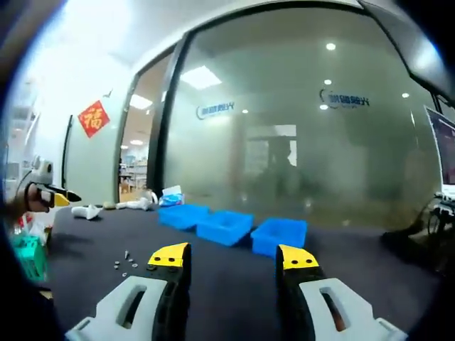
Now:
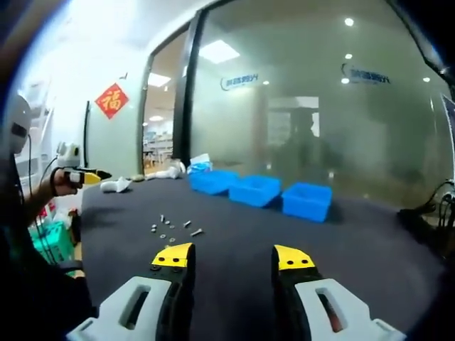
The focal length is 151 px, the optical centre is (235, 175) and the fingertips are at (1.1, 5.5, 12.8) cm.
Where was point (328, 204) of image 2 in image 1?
[303, 238]
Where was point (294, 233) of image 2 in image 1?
[266, 270]
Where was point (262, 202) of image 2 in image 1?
[231, 240]
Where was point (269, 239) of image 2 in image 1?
[241, 275]
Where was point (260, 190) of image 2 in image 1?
[229, 228]
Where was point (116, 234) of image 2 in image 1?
[82, 266]
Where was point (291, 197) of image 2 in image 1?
[261, 236]
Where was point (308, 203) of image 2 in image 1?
[280, 240]
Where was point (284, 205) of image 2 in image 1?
[253, 245]
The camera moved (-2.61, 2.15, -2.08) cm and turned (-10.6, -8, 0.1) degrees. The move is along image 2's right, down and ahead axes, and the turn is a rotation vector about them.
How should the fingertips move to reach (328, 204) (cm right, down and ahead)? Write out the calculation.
Match in image 1: (303, 238)
Lens distortion: too large to triangulate
Depth ≈ 28.2 cm
Right of the camera ≈ 20.4 cm
Down from the camera ≈ 6.4 cm
Offset = (right, down, depth) − fingertips = (20.4, 6.4, 28.2) − (1.1, 5.5, 12.8) = (19.3, 0.9, 15.4) cm
Between the fingers? no
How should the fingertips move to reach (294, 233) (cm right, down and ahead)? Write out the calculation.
Match in image 1: (266, 270)
Lens distortion: too large to triangulate
Depth ≈ 26.3 cm
Right of the camera ≈ 11.6 cm
Down from the camera ≈ 11.4 cm
Offset = (right, down, depth) − fingertips = (11.6, 11.4, 26.3) − (1.1, 5.5, 12.8) = (10.5, 5.9, 13.5) cm
Between the fingers? no
